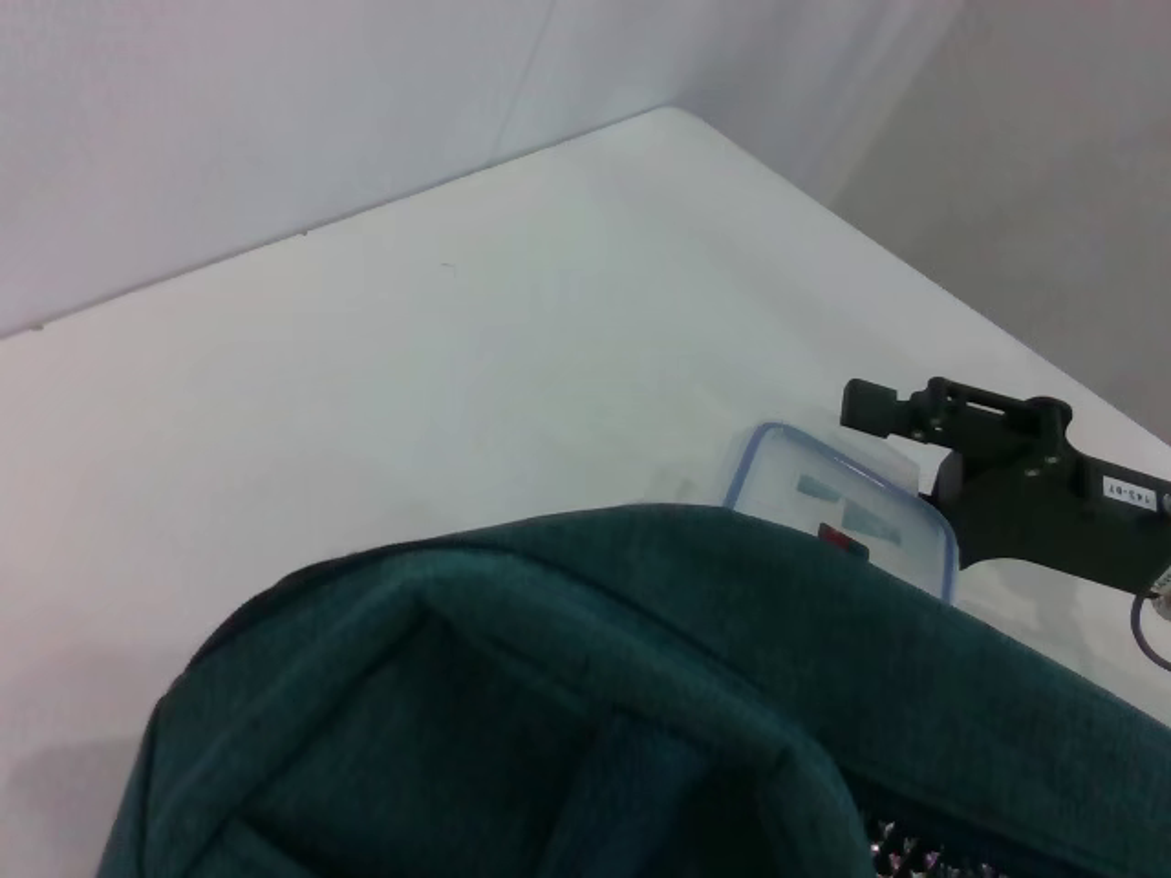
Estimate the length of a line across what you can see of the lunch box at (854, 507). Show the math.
True span ~ 11.6 cm
Opposite edges: (739, 457), (957, 552)
Span in the image = sqrt((957 - 739)**2 + (552 - 457)**2) = 238 px
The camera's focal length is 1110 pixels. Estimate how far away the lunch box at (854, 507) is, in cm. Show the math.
Distance from the camera = focal length * true span / span in the image = 1110 * 11.6 / 238 = 54.1 cm
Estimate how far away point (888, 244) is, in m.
1.691
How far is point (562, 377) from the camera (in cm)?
50.7
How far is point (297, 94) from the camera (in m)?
0.425
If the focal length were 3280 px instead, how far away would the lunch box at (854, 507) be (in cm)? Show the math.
Distance from the camera = focal length * true span / span in the image = 3280 * 11.6 / 238 = 159.9 cm
